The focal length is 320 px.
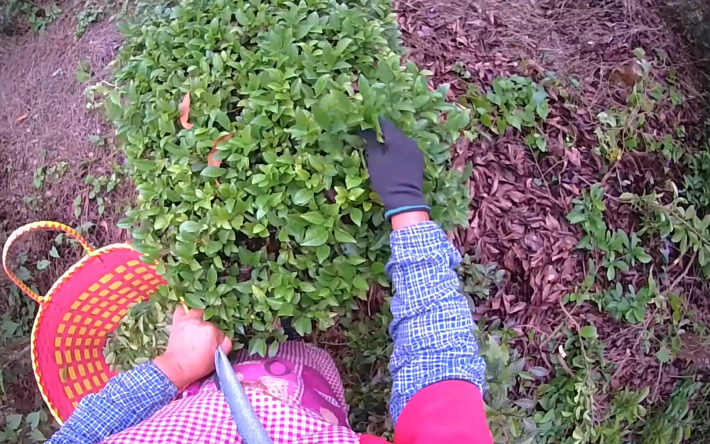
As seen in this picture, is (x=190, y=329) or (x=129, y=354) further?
(x=129, y=354)

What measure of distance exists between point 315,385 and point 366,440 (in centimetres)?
29.9

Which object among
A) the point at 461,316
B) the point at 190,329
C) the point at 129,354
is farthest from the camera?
the point at 129,354

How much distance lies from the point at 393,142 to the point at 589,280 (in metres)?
1.029

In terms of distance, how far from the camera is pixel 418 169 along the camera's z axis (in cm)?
42.6

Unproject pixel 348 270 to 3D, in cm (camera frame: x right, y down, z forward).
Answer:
(-1.0, 7.5, 49.3)

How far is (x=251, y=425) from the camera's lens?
0.821 feet

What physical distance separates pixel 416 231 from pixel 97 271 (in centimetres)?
58.6

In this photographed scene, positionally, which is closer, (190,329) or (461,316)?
(461,316)

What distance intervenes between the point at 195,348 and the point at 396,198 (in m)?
0.341

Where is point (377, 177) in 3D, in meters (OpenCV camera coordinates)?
(0.030, -0.059, 0.422)

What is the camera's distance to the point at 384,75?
0.459 meters

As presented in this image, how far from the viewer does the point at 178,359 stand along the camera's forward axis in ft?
1.178

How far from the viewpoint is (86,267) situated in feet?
1.441

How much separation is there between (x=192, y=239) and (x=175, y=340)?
0.502 ft

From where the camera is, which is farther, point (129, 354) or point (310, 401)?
point (129, 354)

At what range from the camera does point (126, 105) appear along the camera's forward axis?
0.426 metres

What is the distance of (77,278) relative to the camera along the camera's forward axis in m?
0.428

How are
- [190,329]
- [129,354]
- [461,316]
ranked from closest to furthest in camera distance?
[461,316]
[190,329]
[129,354]

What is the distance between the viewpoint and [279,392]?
0.391m

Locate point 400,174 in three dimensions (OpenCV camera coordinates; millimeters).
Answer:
(60, -62, 416)

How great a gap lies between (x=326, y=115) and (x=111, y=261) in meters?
0.479

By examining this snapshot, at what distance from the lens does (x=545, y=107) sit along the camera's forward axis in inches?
37.40
